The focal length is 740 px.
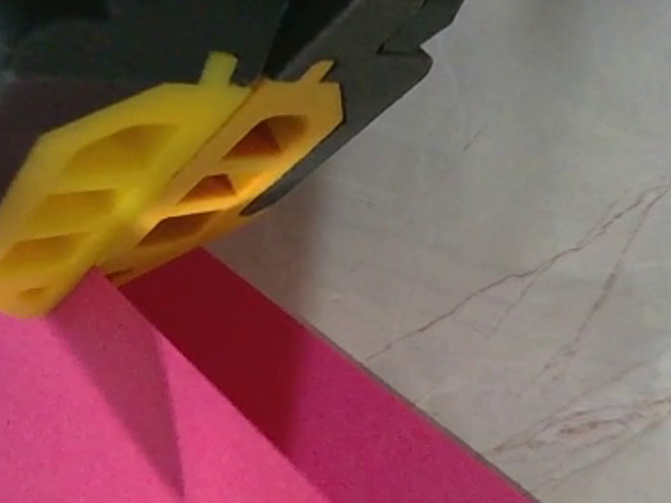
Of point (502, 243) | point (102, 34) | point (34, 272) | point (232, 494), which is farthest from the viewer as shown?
point (502, 243)

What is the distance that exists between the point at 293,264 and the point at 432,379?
35mm

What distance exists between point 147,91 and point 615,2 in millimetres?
113

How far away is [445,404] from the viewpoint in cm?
13.1

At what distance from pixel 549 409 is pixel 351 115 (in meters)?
0.066

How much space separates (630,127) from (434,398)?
6.3 centimetres

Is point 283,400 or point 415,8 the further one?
point 283,400

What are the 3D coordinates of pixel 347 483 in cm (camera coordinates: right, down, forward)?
(0.2, 4.1, 12.8)

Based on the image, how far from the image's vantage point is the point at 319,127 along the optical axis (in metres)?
0.092

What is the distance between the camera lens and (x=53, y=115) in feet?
0.206

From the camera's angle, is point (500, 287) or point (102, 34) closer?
point (102, 34)

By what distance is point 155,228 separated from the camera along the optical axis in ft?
0.342

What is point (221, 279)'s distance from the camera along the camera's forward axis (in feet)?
0.475

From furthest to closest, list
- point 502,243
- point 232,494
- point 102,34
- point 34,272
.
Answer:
point 502,243, point 232,494, point 34,272, point 102,34

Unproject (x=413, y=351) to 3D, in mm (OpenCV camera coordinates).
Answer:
(14, 18, 135)

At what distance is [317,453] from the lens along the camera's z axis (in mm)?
131

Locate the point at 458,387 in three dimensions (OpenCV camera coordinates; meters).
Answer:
(0.022, 0.025, 0.131)

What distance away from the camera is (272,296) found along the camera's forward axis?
0.467 ft

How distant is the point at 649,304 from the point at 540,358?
0.022 m

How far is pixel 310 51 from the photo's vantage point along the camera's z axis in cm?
7.4

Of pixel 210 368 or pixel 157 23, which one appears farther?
pixel 210 368

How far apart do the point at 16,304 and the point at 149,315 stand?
0.048m

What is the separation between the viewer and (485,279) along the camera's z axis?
136mm
